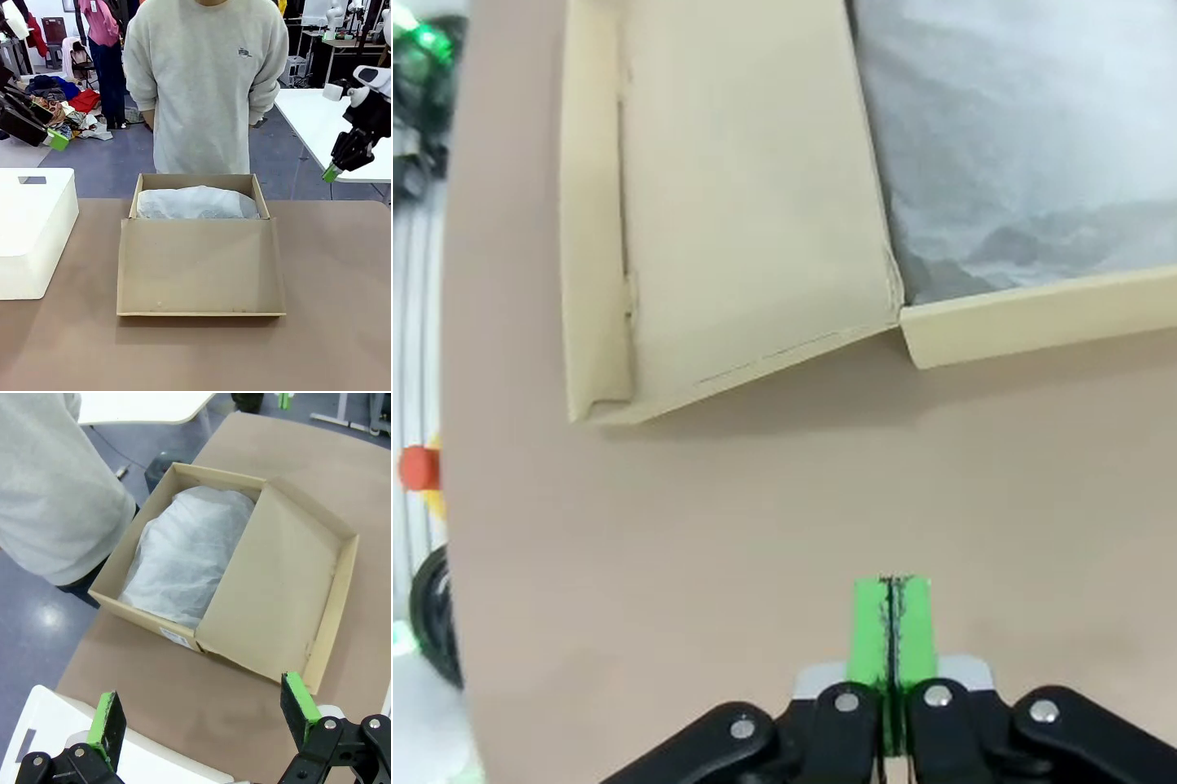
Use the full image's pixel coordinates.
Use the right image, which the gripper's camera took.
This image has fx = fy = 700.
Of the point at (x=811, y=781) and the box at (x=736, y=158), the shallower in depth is the point at (x=811, y=781).
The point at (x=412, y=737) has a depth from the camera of 19.5 inches.
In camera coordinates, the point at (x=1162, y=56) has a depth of 11.8 inches.
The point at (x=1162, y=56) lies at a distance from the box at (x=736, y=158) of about 9.3 inches.
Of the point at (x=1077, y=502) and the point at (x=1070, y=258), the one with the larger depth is the point at (x=1077, y=502).
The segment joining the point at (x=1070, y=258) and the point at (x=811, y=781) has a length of 11.5 inches.
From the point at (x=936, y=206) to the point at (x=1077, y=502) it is 7.1 inches.
